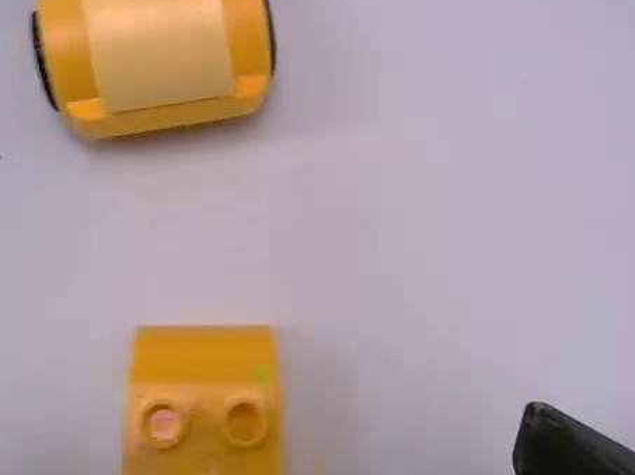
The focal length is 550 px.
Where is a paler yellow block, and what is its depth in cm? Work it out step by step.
Pixel: (201, 464)
Edges: (125, 446), (281, 446)
Size in the image = 281 - 125 = 156 px
Physical size ≈ 2.9 cm
Depth = focal length * physical size / size in the image = 550 * 2.9 / 156 = 10.2 cm
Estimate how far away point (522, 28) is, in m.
0.179
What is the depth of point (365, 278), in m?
0.144
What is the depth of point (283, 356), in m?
0.135
